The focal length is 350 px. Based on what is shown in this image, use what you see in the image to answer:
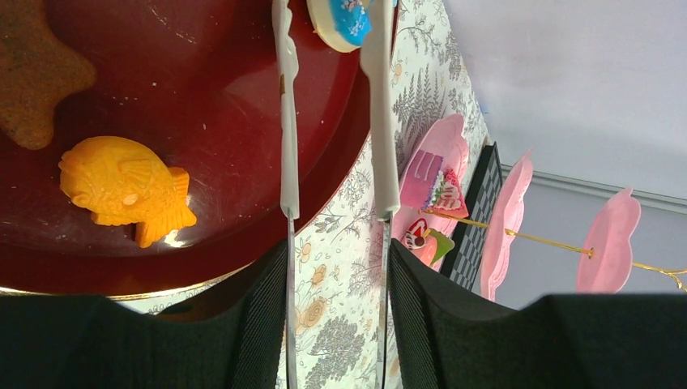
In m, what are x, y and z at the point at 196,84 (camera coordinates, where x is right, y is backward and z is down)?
(-0.073, -0.171, -0.056)

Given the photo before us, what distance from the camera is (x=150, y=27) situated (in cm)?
14.8

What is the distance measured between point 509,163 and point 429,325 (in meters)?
0.956

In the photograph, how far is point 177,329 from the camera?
0.045m

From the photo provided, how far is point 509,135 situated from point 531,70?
0.282 m

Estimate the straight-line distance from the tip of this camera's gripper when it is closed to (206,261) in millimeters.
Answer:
84

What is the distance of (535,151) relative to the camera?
0.767 meters

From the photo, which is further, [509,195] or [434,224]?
[434,224]

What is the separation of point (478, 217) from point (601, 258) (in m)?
0.398

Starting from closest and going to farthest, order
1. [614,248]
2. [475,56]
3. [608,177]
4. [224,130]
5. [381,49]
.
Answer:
1. [381,49]
2. [224,130]
3. [614,248]
4. [475,56]
5. [608,177]

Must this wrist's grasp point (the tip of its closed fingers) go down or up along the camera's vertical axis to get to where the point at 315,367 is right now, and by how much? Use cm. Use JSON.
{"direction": "down", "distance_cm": 15.4}

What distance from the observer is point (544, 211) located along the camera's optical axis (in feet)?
2.963

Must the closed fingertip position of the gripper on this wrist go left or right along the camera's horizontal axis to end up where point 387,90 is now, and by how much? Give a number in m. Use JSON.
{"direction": "right", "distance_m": 0.021}

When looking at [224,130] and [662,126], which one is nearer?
[224,130]

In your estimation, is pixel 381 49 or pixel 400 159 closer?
pixel 381 49

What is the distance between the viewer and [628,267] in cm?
30.4

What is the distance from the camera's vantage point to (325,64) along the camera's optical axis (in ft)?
0.809

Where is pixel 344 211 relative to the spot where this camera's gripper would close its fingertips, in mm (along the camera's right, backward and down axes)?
(2, -173, -6)

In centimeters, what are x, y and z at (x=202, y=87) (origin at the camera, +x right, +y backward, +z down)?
(-7.2, -17.4, -5.6)

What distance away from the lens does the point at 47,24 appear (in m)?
0.110

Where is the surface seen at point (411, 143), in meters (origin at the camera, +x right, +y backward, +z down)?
(0.078, -0.408, -0.065)

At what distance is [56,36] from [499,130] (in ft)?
2.423

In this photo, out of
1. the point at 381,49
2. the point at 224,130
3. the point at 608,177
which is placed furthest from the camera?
the point at 608,177

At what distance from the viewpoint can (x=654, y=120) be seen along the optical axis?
470 mm

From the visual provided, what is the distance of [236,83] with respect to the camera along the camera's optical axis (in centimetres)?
19.0

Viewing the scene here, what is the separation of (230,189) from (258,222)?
3.2 centimetres

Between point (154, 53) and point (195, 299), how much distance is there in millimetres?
121
